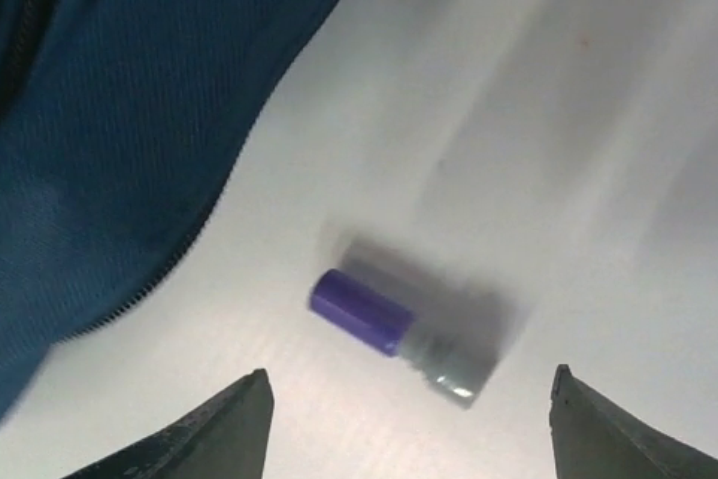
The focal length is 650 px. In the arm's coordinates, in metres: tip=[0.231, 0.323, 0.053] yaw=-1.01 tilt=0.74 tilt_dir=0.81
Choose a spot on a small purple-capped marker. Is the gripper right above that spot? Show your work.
Small purple-capped marker: pixel (347, 302)
Spot straight below the gripper: (444, 345)
Error right in the picture ≈ -0.028 m
Error up in the picture ≈ 0.013 m
Picture right, in the arm's axes = (cos(yaw), sin(yaw)) = (cos(-1.01), sin(-1.01)) = (0.532, -0.847)
Picture up, in the arm's axes = (-sin(yaw), cos(yaw)) = (0.847, 0.532)
Move = error right × picture right + error up × picture up = -0.028 × (0.532, -0.847) + 0.013 × (0.847, 0.532) = (-0.004, 0.031) m
Target = tip + move = (0.231, 0.323) + (-0.004, 0.031) = (0.227, 0.354) m
Distance to move = √((-0.004)² + 0.031²) = 0.031 m
Lined up (within 0.02 m)? 0.031 ≥ 0.02, so no
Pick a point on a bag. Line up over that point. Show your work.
Bag: pixel (21, 99)
Spot straight below the gripper: (444, 345)
Error right in the picture ≈ -0.059 m
Error up in the picture ≈ 0.061 m
Picture right, in the arm's axes = (cos(yaw), sin(yaw)) = (cos(-1.01), sin(-1.01)) = (0.532, -0.847)
Picture up, in the arm's axes = (-sin(yaw), cos(yaw)) = (0.847, 0.532)
Move = error right × picture right + error up × picture up = -0.059 × (0.532, -0.847) + 0.061 × (0.847, 0.532) = (0.020, 0.082) m
Target = tip + move = (0.231, 0.323) + (0.020, 0.082) = (0.251, 0.405) m
Distance to move = √(0.020² + 0.082²) = 0.084 m
Lined up before moving (within 0.02 m)? 0.084 ≥ 0.02, so no
